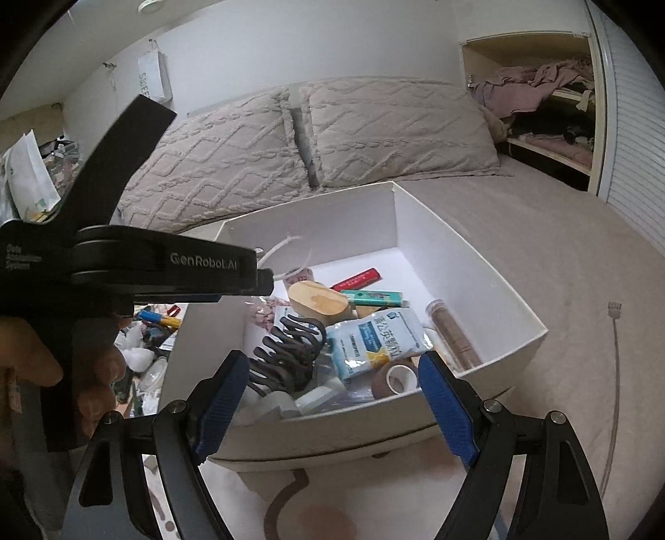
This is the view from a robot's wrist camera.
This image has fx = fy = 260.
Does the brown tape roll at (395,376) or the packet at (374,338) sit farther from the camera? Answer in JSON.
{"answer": "packet"}
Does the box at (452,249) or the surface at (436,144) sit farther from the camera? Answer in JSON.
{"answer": "surface at (436,144)"}
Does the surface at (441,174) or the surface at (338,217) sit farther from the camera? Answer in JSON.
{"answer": "surface at (441,174)"}
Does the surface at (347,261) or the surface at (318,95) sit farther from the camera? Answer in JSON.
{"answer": "surface at (318,95)"}
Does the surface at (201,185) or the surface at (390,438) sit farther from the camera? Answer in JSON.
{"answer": "surface at (201,185)"}
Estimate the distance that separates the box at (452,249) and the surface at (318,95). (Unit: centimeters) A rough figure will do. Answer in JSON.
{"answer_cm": 69}
